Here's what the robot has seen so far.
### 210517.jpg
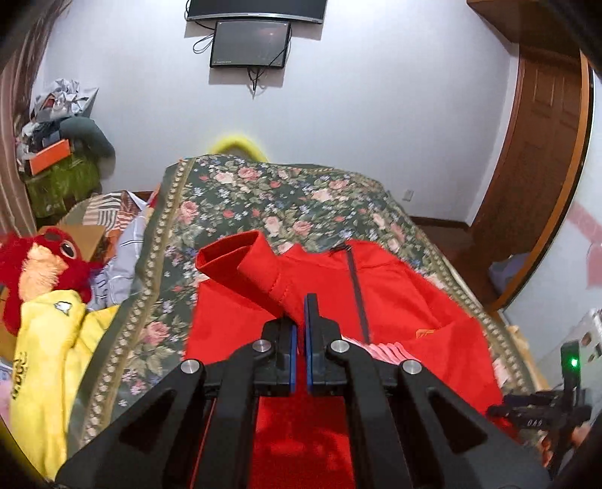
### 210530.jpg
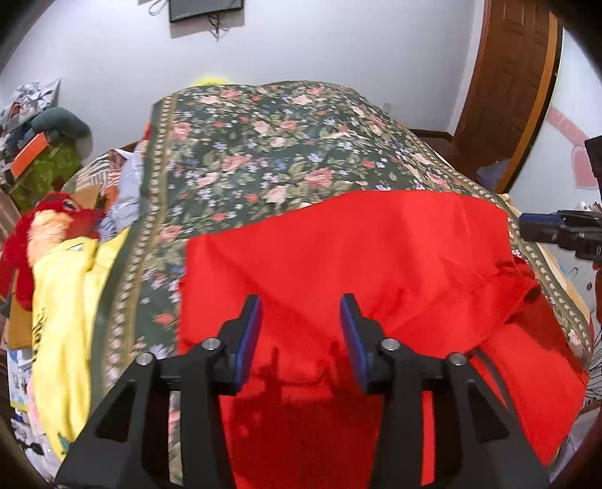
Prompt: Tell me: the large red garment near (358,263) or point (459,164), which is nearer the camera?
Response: The large red garment near (358,263).

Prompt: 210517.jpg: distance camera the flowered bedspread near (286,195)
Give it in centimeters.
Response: 58.5 centimeters.

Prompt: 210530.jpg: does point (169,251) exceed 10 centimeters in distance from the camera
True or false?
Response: True.

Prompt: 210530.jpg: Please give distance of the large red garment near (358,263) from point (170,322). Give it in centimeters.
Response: 21.4 centimeters.

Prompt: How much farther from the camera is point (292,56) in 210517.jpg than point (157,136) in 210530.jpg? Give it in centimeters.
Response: 52.5 centimeters.

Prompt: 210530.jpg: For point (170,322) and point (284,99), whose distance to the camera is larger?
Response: Point (284,99).

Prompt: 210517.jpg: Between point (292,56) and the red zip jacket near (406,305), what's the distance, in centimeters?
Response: 126.6 centimeters.

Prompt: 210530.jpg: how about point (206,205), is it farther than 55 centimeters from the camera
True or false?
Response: False.

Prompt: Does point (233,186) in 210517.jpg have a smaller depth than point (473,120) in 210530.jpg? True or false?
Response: True.

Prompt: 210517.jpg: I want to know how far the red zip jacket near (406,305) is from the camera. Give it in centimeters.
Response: 32.0 centimeters.

